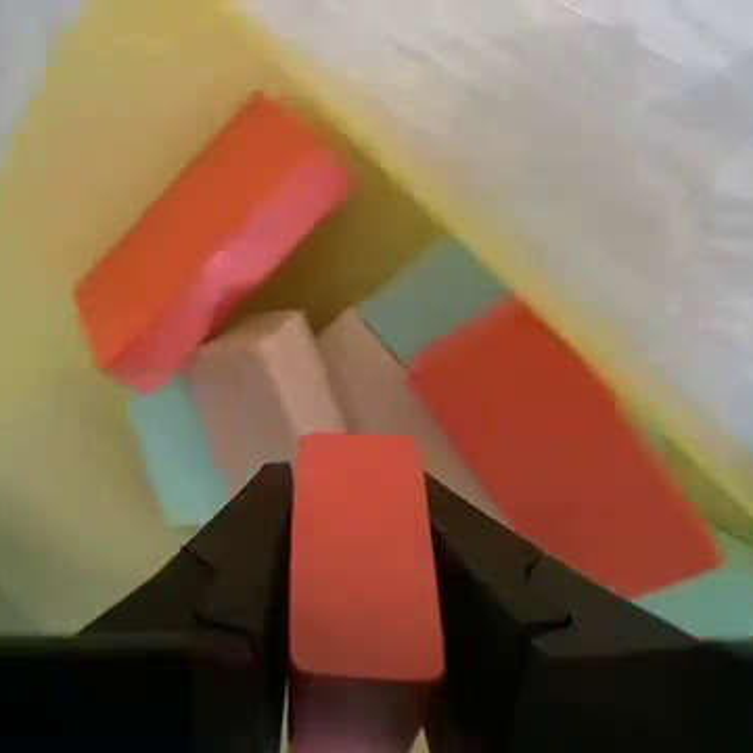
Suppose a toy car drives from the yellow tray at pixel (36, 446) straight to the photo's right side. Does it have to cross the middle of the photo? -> yes
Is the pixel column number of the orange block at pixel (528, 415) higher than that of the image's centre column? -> yes
